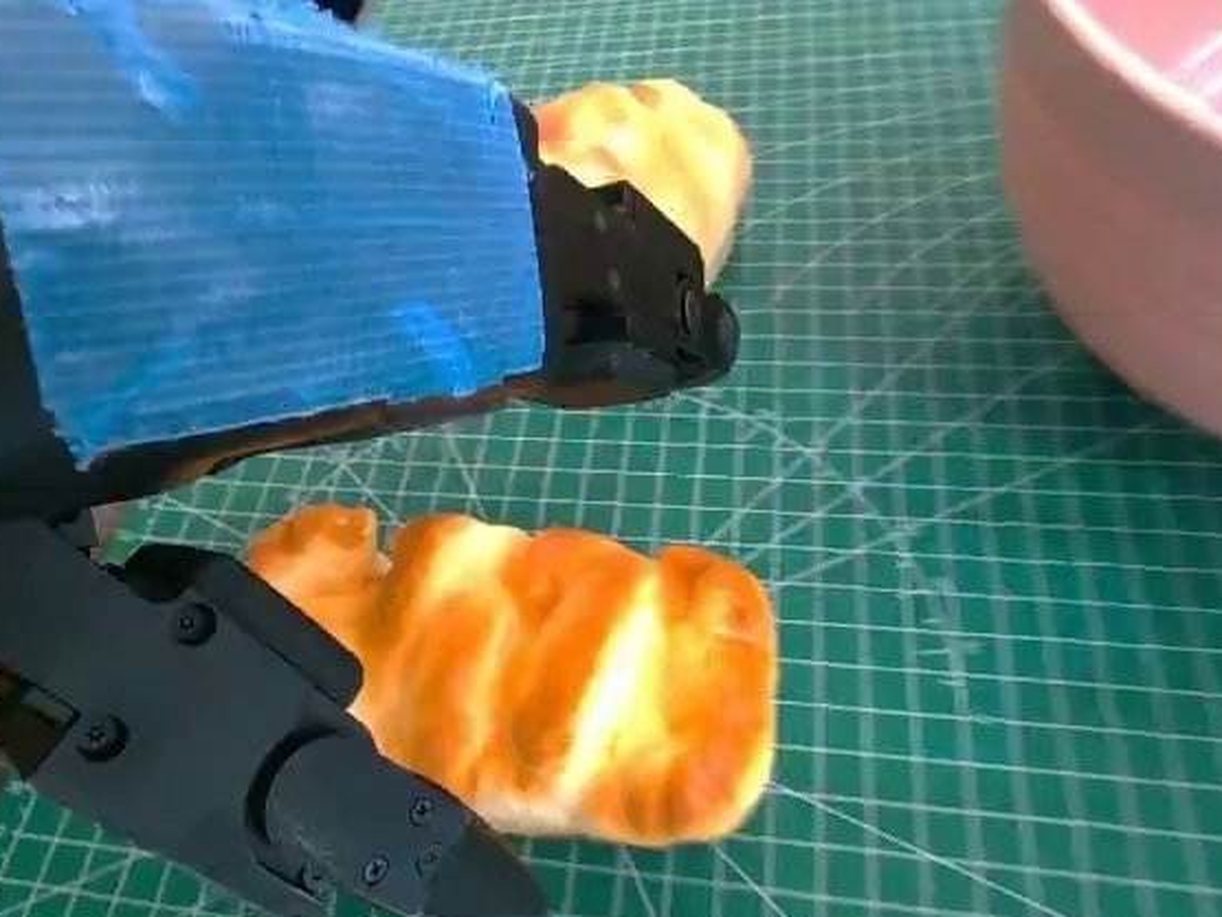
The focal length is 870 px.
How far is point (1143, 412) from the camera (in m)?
0.210
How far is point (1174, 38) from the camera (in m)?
0.221
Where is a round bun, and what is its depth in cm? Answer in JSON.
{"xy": [647, 155], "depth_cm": 21.7}
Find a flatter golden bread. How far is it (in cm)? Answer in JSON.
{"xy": [548, 671], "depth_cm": 14.7}
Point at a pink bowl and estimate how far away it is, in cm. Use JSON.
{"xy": [1141, 199], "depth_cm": 14.5}
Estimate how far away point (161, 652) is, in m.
0.079
